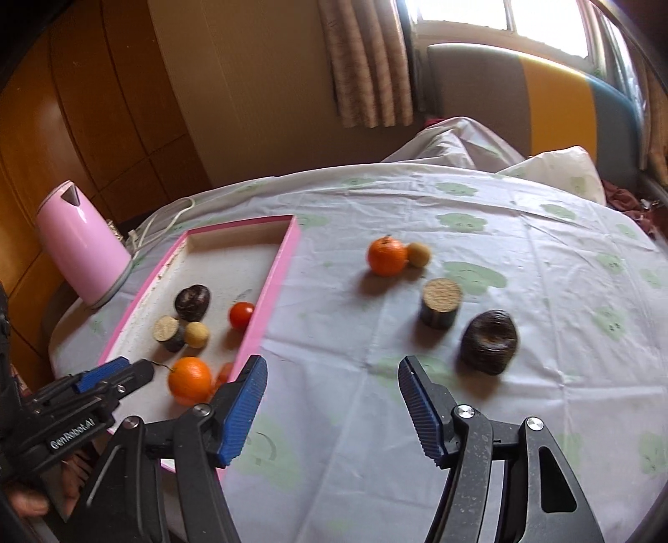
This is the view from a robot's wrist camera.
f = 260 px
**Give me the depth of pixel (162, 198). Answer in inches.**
~47.1 in

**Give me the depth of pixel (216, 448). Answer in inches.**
~2.4 in

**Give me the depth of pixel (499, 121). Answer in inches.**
~25.2 in

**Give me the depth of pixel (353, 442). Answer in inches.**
~5.8 in

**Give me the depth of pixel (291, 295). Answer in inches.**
~10.0 in

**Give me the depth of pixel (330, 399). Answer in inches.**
~6.8 in

